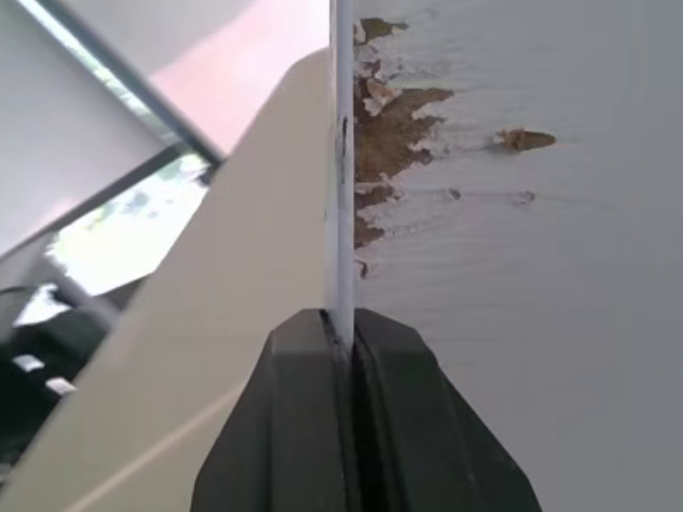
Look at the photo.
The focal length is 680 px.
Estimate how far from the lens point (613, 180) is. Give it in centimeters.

The camera is 13.5 cm from point (613, 180).

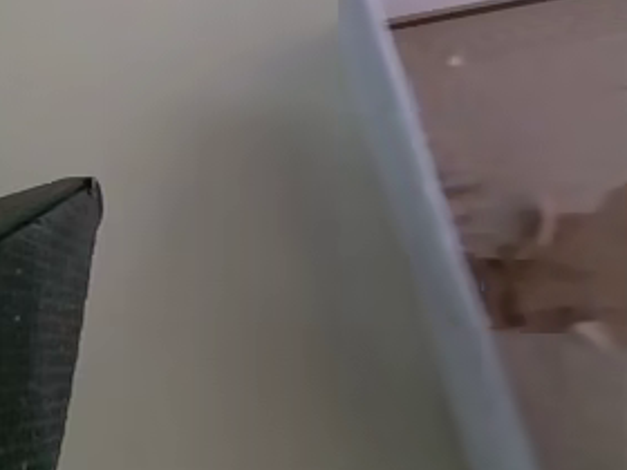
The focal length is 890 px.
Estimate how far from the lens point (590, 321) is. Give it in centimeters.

The camera is 13.1 cm from point (590, 321).

